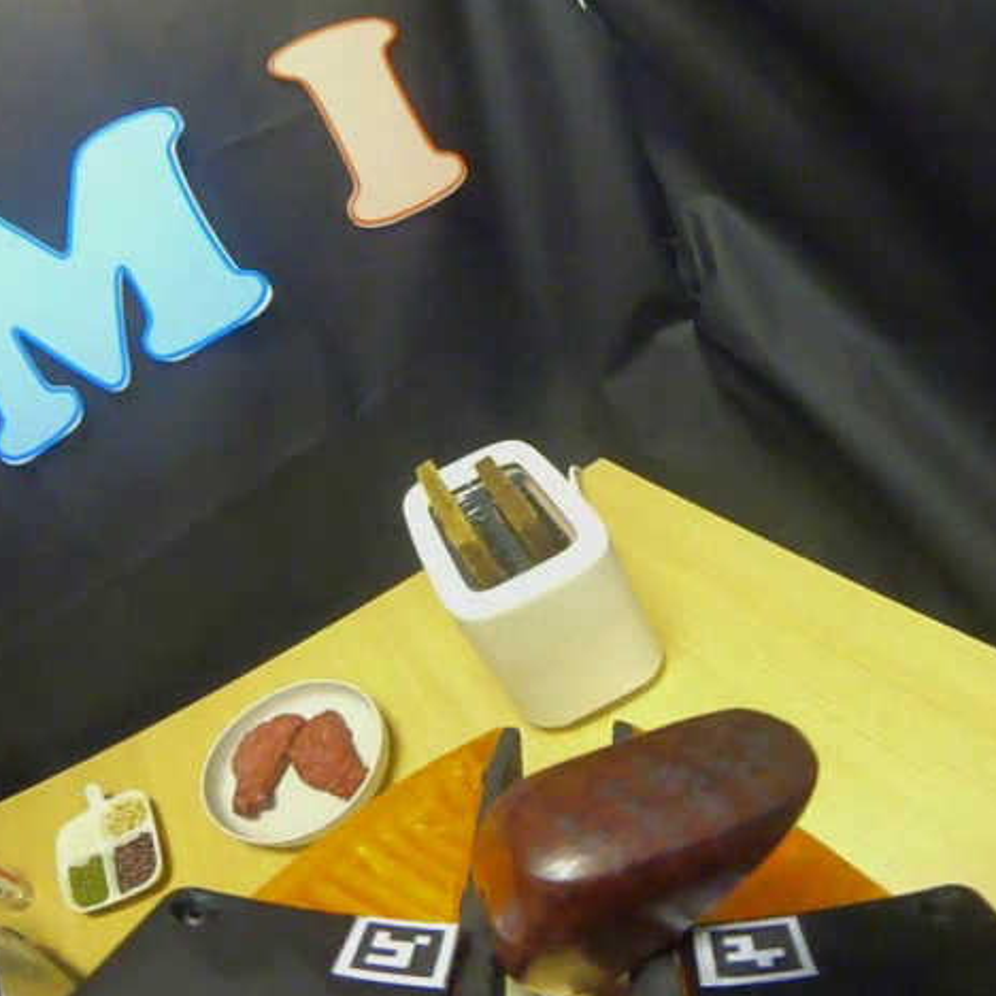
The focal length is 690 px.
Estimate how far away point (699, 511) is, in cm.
69.3
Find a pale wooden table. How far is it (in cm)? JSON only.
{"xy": [948, 737], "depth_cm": 37.2}
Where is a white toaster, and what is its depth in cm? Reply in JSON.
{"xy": [543, 588], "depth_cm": 43.1}
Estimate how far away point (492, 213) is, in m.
0.86
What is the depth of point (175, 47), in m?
0.57
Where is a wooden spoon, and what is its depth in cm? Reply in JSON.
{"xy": [650, 833], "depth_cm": 6.0}
